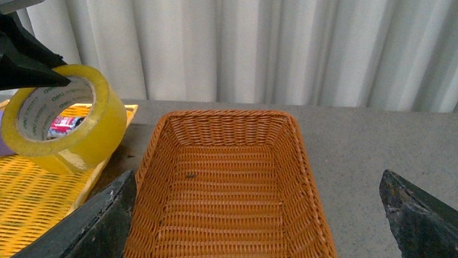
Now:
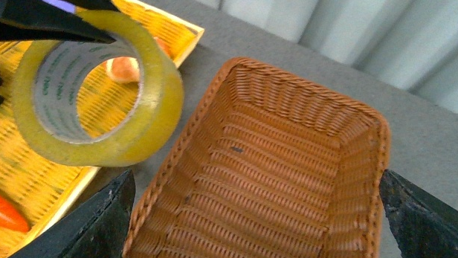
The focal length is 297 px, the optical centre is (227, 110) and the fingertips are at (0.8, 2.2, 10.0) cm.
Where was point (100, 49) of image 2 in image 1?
[60, 97]
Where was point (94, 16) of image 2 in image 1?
[57, 68]
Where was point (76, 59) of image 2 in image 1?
[43, 107]
